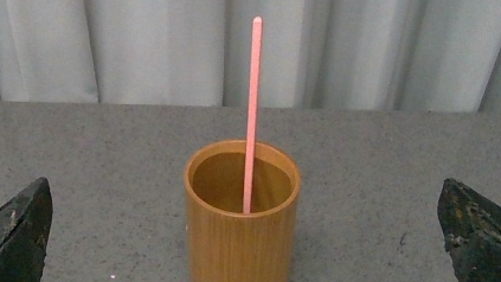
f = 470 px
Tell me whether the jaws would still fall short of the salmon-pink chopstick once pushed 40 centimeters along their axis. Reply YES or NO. NO
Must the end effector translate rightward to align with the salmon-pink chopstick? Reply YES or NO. YES
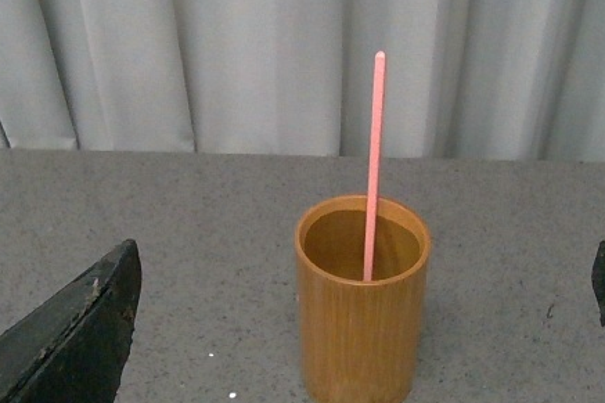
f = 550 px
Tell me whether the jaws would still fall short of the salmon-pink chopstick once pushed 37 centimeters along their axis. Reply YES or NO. NO
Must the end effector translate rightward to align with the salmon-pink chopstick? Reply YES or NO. YES
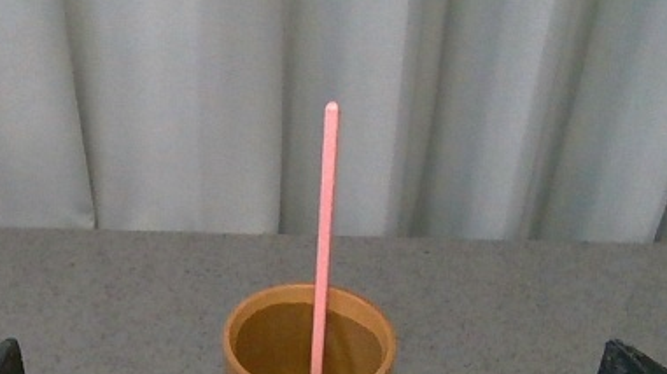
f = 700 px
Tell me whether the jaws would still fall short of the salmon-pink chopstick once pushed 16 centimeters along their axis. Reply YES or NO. YES
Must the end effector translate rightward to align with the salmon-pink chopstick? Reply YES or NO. YES
